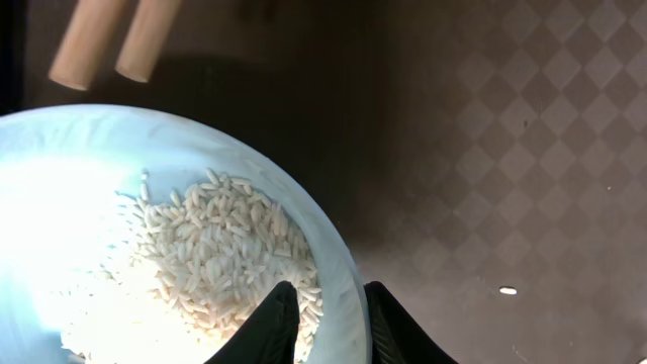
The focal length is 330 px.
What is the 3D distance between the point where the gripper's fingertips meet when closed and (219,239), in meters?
0.039

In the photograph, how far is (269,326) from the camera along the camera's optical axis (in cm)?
6.8

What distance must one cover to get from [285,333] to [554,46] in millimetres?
139

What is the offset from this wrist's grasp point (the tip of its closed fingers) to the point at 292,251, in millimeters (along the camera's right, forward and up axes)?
(-10, 13, 11)

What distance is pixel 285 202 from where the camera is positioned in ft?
0.347

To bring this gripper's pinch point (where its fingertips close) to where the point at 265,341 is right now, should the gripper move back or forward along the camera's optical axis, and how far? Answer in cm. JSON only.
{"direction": "back", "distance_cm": 3.2}

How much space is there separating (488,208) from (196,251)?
0.110 metres

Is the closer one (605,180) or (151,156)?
(151,156)

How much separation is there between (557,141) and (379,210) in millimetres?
77

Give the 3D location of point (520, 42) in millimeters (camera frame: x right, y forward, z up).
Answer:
(73, 123, 53)

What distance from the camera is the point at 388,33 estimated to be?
11.8 centimetres

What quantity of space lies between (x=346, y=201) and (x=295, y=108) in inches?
1.53

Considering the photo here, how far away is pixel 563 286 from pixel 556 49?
0.319 feet

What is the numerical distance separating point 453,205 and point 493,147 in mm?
28

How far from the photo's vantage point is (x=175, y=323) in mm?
106

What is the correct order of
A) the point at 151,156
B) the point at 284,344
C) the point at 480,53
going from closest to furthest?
1. the point at 284,344
2. the point at 151,156
3. the point at 480,53

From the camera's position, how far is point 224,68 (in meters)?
0.113

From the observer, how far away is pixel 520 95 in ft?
0.411

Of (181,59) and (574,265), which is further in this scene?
(574,265)

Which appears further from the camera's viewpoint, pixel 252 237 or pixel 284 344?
pixel 252 237

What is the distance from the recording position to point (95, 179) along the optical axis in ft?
0.335

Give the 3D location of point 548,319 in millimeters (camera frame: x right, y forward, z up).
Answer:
(95, 139, -58)

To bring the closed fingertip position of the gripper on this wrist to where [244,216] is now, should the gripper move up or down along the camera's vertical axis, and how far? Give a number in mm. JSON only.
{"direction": "up", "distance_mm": 23}

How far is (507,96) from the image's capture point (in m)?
0.125

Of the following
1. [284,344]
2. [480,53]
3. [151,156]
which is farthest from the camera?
[480,53]

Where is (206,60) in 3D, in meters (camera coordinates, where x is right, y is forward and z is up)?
(-0.041, 0.112, 0.042)

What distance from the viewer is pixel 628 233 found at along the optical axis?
138mm
